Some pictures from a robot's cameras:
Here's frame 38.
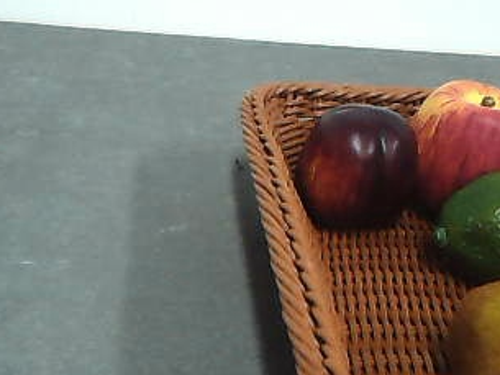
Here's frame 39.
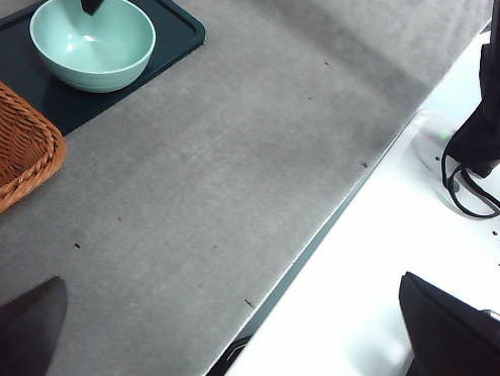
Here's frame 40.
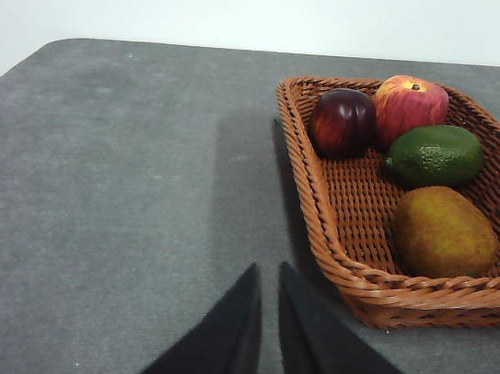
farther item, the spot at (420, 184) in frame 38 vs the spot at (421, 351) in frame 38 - the spot at (420, 184) in frame 38
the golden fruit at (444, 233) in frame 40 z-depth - 9.8 in
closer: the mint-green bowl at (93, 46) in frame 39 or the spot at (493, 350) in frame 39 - the spot at (493, 350) in frame 39
